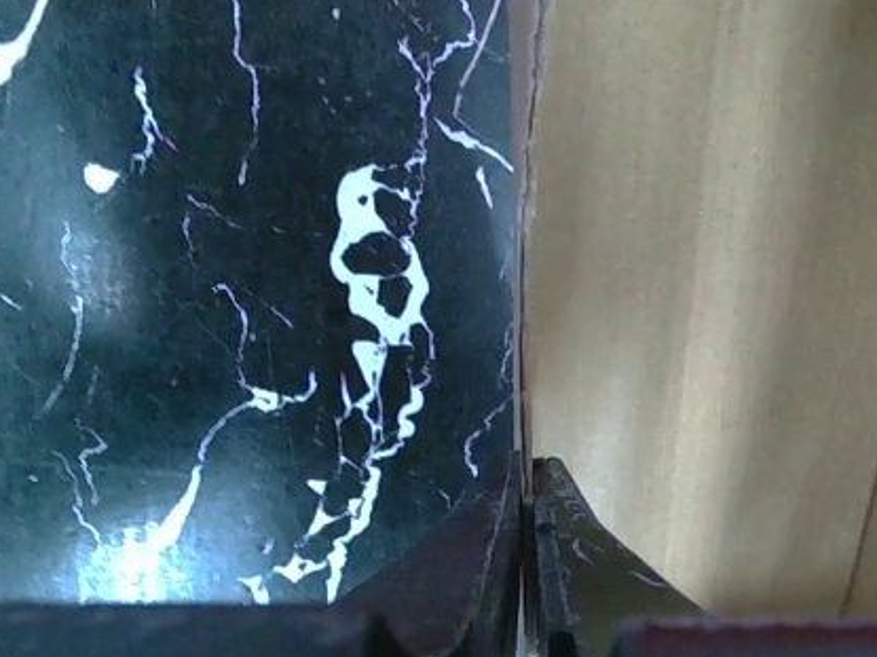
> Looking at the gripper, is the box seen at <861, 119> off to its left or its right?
Right.
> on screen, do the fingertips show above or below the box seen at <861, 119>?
Below.
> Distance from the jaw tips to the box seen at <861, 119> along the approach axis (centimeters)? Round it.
Approximately 6cm.
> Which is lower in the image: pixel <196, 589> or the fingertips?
Pixel <196, 589>.
